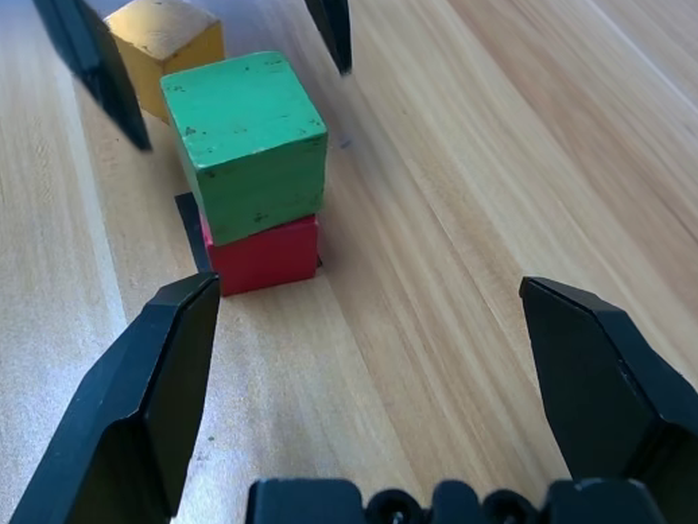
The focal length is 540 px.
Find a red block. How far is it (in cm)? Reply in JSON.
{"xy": [262, 255], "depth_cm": 19.2}
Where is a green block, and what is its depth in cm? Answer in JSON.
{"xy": [245, 140], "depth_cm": 14.8}
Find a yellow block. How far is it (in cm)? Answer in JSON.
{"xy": [165, 46], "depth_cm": 22.5}
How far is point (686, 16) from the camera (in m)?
0.321
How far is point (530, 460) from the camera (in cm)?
18.5
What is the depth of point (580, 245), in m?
0.232
